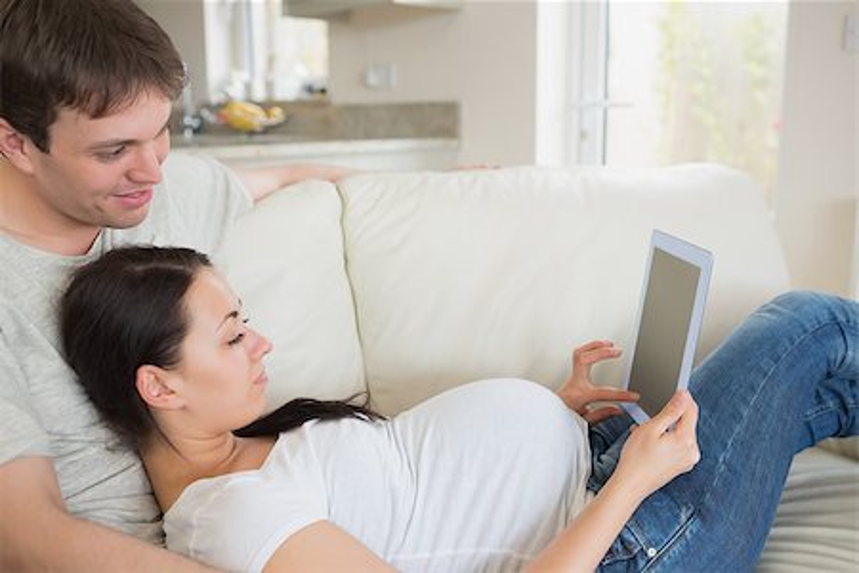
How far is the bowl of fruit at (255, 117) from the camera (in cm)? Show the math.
Opposite edges: (217, 112), (283, 122)
Real size ≈ 29.8 cm
Apparent size = √((283 − 217)² + (122 − 112)²) = 67 px
Focal length ≈ 860 px
Distance from the camera = focal length × real size ÷ apparent size = 860 × 29.8 ÷ 67 = 382.5 cm
